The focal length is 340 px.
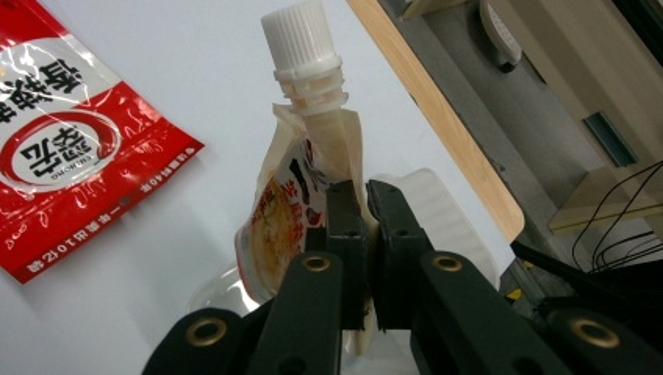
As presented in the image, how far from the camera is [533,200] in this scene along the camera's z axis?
1495 mm

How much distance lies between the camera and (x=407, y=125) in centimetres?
44.2

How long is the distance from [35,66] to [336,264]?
0.332m

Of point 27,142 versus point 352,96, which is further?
point 352,96

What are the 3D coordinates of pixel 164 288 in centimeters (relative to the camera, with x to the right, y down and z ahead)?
(-13.0, 7.9, 26.6)

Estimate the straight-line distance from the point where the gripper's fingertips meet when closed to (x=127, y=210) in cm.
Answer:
21.7

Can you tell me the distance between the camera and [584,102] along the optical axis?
1186mm

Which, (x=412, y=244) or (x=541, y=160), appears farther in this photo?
(x=541, y=160)

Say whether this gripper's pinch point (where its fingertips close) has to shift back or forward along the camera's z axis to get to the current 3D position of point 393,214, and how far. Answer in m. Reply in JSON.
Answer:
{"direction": "back", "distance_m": 0.023}

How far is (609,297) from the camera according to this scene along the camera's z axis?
105.2cm

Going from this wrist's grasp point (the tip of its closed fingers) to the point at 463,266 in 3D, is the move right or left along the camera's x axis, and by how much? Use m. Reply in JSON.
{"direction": "right", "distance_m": 0.019}

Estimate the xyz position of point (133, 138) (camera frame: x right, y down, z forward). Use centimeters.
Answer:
(-16.8, -4.3, 28.8)

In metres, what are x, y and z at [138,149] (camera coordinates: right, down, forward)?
(-0.161, -0.033, 0.284)

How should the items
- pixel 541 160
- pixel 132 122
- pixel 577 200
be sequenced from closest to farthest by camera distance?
pixel 132 122
pixel 577 200
pixel 541 160

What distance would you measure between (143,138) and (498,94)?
1.734 metres

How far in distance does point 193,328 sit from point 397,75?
0.496m

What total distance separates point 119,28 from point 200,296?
26.5 cm

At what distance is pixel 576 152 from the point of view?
1777 millimetres

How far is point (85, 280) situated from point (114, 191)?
0.068m

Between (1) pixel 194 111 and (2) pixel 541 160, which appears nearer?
(1) pixel 194 111

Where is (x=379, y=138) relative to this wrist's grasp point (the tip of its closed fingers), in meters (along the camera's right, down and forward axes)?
(0.051, -0.069, 0.302)

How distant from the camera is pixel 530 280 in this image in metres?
1.290

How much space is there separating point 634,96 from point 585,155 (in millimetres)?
839

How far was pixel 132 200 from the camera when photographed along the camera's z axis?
261 millimetres

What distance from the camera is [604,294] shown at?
1.059 metres

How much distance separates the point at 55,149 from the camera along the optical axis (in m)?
0.261

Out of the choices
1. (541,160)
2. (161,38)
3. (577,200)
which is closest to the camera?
(161,38)
